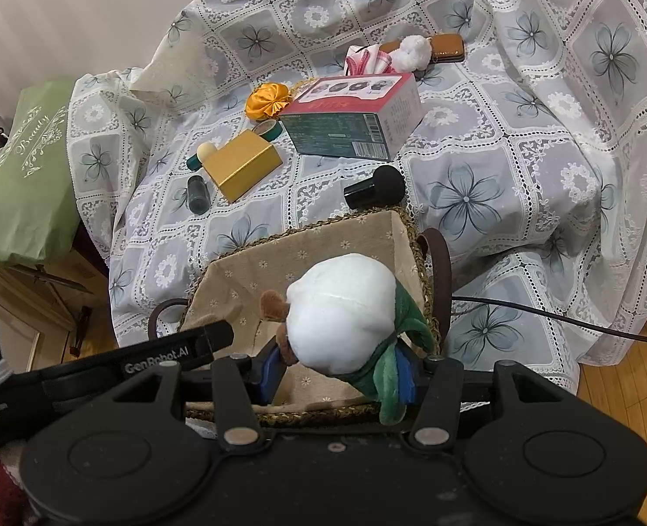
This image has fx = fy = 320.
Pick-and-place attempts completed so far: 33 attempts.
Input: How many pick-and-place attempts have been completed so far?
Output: 33 attempts
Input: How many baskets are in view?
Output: One basket
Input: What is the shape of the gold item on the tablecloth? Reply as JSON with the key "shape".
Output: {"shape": "rectangular box"}
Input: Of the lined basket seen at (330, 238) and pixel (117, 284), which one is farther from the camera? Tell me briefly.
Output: Looks like pixel (117, 284).
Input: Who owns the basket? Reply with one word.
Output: Unknown
